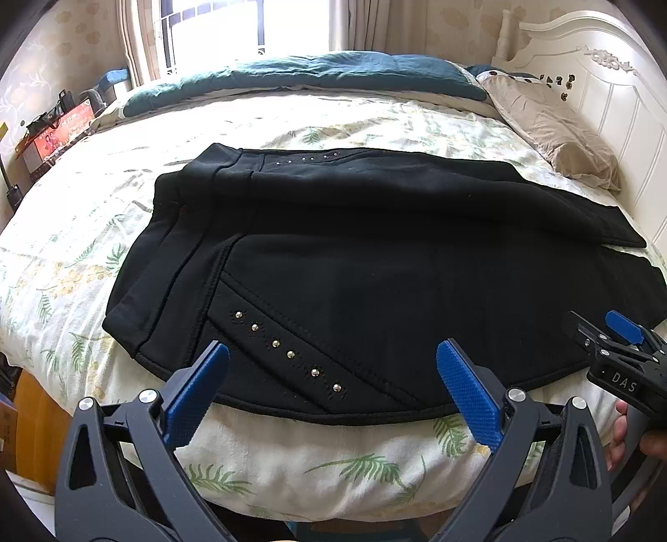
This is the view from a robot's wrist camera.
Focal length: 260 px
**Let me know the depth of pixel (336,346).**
It's 15 cm away.

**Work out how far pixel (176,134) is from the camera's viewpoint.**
Looks like 41 cm.

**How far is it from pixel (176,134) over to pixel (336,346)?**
They're about 54 cm apart.

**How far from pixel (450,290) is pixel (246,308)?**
Around 15 cm, point to point.

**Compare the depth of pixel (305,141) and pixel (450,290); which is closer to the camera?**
The closer one is pixel (450,290).

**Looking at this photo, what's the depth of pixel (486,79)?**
It's roughly 56 cm from the lens.

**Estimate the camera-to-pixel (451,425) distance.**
It's roughly 13 cm from the lens.

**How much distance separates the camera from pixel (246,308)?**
It's 16 cm away.

